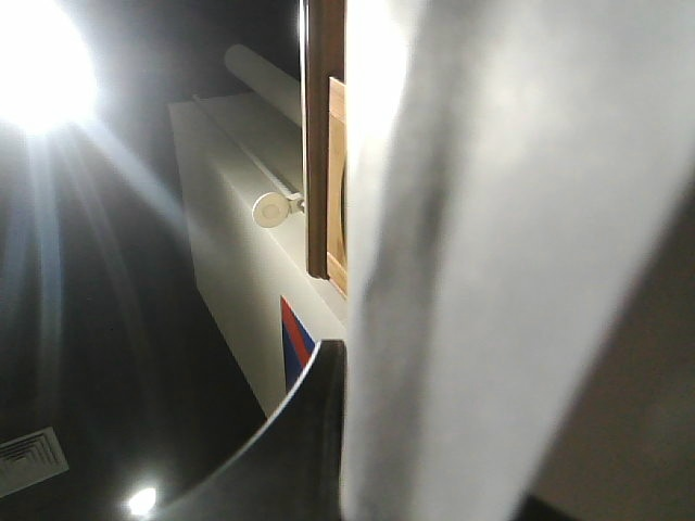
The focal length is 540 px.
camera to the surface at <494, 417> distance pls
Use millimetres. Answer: 73mm
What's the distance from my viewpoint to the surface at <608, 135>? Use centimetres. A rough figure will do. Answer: 7cm
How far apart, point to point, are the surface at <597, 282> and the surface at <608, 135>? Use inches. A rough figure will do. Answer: 1in
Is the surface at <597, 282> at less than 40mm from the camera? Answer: no
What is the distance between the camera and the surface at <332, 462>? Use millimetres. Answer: 71mm
